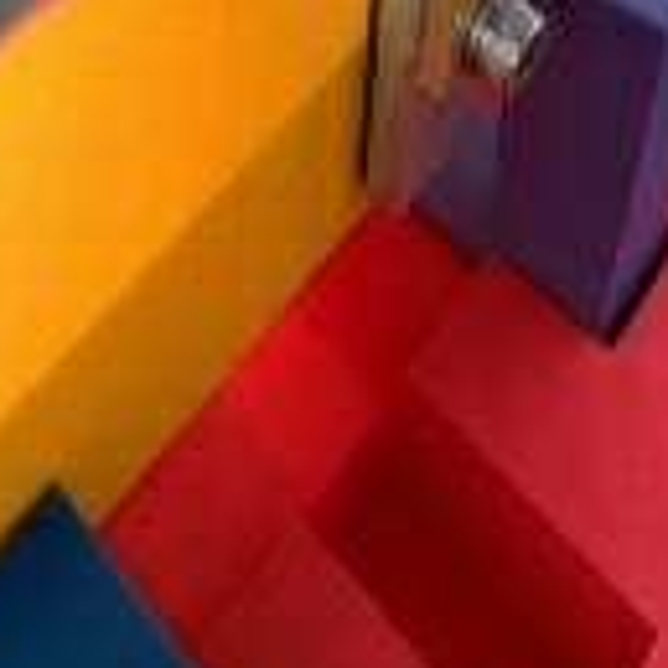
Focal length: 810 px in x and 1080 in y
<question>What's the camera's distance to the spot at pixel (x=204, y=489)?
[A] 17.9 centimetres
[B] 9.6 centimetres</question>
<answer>A</answer>
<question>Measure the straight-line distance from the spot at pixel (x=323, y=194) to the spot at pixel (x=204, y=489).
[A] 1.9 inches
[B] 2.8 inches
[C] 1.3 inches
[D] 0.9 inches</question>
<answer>B</answer>
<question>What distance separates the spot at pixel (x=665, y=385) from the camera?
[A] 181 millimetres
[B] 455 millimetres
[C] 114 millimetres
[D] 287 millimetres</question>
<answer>A</answer>
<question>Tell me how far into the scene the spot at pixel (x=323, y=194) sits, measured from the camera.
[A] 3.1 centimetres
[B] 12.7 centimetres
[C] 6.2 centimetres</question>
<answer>B</answer>
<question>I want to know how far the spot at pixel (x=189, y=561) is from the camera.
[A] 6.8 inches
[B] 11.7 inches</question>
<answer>A</answer>
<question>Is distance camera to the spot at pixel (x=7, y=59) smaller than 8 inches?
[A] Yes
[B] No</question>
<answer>A</answer>
